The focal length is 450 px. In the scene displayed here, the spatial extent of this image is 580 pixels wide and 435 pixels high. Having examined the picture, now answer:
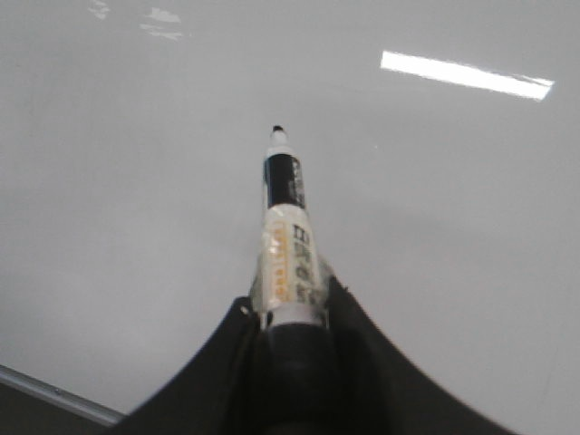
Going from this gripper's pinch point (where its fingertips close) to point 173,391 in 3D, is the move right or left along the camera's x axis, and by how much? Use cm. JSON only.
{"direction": "left", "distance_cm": 2.2}

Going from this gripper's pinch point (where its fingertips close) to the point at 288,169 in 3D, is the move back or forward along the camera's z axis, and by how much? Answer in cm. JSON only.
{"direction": "forward", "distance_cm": 2.5}

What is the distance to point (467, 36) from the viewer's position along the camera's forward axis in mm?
250

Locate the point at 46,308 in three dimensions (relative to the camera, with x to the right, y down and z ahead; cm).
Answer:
(-20.2, 8.5, 37.8)

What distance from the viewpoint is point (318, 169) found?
0.291 m

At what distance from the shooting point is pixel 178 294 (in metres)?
0.342

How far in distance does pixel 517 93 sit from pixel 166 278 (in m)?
0.266

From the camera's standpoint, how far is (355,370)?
0.078 metres

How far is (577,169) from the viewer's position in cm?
25.3

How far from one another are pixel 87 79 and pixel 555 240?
323 millimetres

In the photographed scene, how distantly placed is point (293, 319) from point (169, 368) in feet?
0.990

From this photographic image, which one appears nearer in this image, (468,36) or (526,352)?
(468,36)

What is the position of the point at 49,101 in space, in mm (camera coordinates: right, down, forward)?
(-174, -77, 329)

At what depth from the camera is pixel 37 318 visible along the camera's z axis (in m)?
0.384

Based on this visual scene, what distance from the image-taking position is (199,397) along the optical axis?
7.1 centimetres

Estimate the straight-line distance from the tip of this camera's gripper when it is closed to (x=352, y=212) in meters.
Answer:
0.182

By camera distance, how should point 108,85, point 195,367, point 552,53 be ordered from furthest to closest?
point 108,85
point 552,53
point 195,367

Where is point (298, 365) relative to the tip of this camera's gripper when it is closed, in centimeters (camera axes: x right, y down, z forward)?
(-0.1, -0.2, -3.2)

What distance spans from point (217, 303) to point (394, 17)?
22.7 centimetres

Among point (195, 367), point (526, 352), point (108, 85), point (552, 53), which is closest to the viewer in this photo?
point (195, 367)

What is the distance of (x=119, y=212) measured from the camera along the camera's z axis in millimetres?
337

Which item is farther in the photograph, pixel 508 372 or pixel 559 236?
pixel 508 372

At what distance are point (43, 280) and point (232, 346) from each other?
344 millimetres

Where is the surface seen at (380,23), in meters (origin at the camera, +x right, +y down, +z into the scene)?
(0.054, -0.107, 0.260)

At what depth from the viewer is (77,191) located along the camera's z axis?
0.342 m

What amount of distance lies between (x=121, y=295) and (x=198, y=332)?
0.068 metres

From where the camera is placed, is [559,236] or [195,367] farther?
[559,236]
